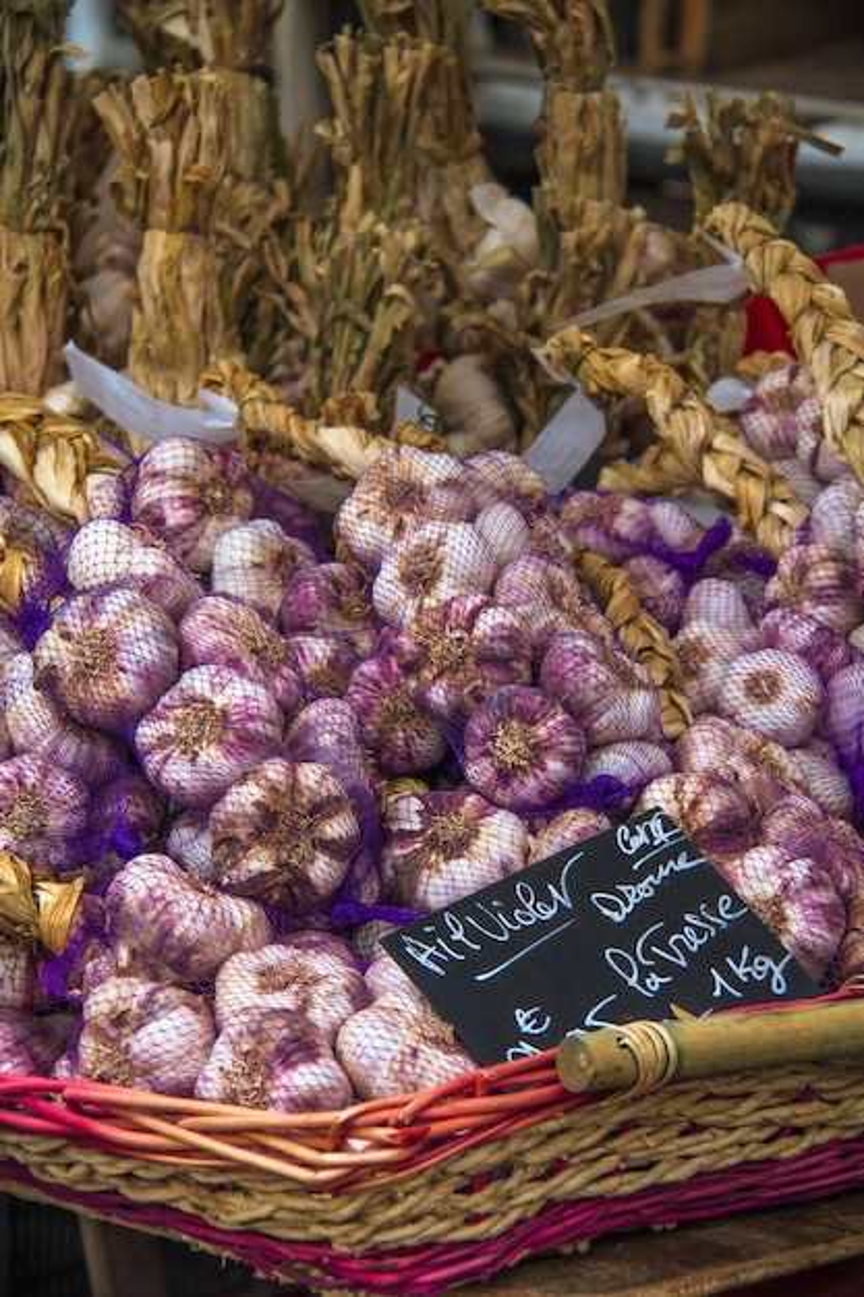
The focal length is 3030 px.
depth at the straw braid at (684, 438)	1330 millimetres.
the straw braid at (684, 438) ↔ the black chalkboard price sign at (595, 943) distance	342 millimetres.
the black chalkboard price sign at (595, 943) distance from lens	1054 millimetres.
